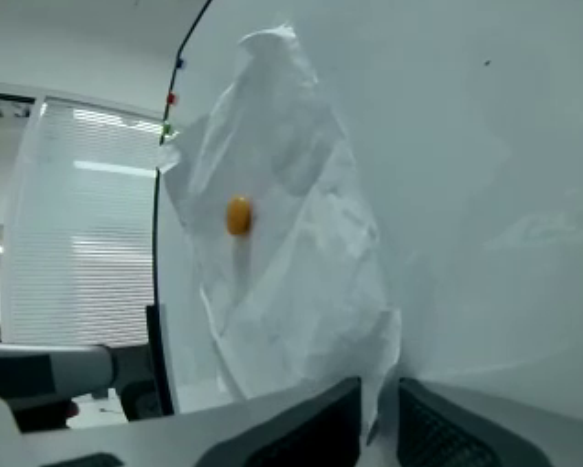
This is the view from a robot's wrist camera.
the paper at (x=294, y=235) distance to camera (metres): 0.157
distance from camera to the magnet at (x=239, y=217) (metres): 0.204
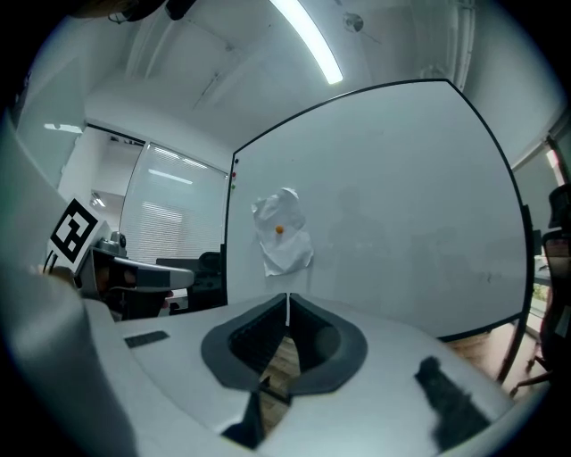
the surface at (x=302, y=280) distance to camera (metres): 0.408
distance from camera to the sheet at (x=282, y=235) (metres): 0.474
